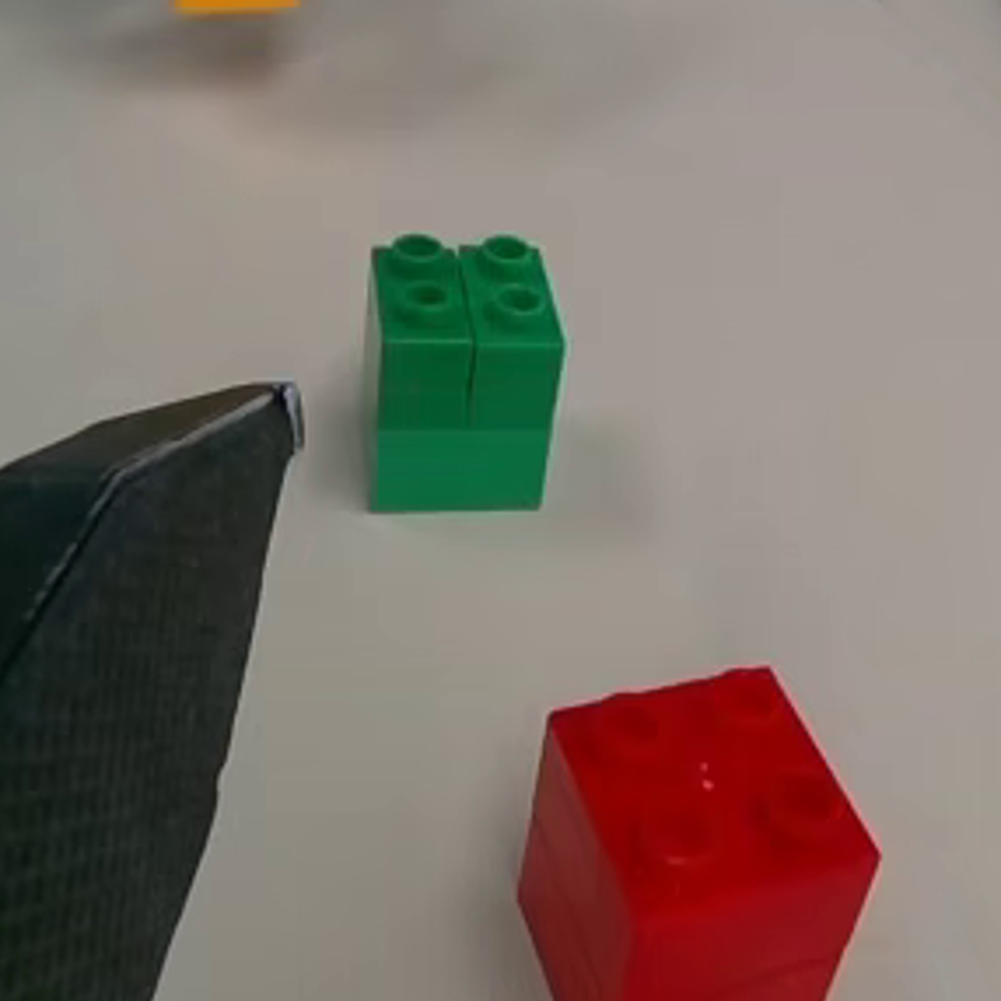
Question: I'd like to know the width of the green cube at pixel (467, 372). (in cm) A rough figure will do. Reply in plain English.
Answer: The estimated width of the green cube at pixel (467, 372) is 3 centimeters.

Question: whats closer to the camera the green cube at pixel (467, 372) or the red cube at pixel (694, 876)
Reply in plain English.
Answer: In the comparison between the green cube at pixel (467, 372) and the red cube at pixel (694, 876), the closer to the camera is the red cube.

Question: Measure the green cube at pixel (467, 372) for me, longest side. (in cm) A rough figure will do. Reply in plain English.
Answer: Along its longest axis, the green cube at pixel (467, 372) measures 5 centimeters.

